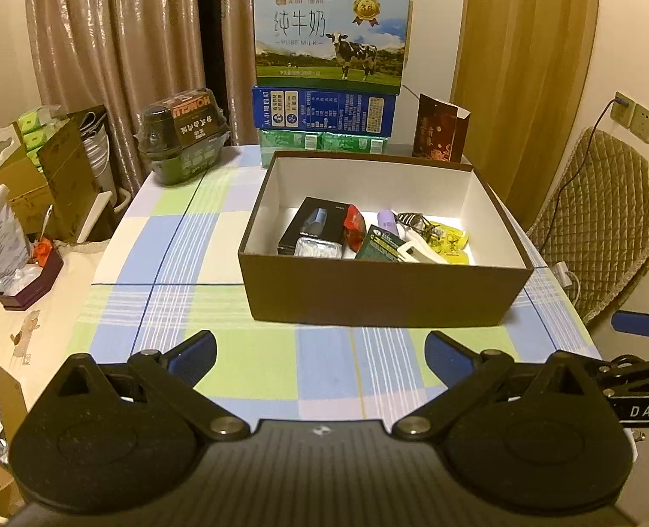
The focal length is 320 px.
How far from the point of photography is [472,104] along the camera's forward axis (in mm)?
708

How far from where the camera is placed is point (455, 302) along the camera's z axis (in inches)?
14.16

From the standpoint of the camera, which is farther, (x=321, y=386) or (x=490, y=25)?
(x=490, y=25)

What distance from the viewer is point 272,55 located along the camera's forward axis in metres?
0.49

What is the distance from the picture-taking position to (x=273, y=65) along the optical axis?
0.51 meters

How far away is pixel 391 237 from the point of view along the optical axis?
0.48 metres

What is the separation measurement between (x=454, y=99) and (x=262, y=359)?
2.468ft

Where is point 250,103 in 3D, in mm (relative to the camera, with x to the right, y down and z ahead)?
(-356, -769, 1369)

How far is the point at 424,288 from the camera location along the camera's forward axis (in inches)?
13.48

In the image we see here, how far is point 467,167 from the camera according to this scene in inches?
19.18

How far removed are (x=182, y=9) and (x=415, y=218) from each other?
4.663ft

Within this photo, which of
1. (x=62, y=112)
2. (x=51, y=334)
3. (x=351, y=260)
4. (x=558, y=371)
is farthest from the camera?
(x=62, y=112)

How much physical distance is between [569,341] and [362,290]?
343mm

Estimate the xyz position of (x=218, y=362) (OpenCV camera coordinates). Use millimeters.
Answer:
(-127, 120, 357)

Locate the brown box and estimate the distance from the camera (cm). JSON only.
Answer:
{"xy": [383, 292], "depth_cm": 34.9}

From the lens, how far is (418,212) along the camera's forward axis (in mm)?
560

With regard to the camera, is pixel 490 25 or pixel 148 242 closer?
pixel 148 242

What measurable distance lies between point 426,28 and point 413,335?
87.9 centimetres
